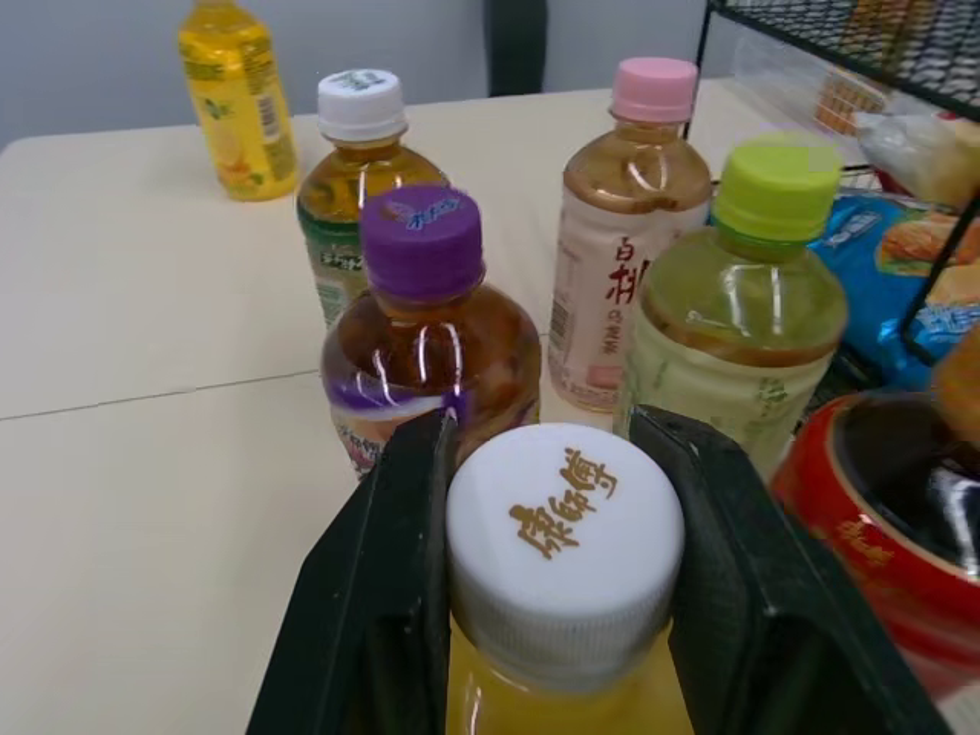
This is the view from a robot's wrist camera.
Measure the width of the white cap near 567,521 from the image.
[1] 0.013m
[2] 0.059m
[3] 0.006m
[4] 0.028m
4
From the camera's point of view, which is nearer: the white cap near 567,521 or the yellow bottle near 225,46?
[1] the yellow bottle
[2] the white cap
2
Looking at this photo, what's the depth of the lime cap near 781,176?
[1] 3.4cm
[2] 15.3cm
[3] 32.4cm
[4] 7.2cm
2
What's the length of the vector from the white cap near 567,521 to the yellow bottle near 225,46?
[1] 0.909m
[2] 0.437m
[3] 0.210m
2
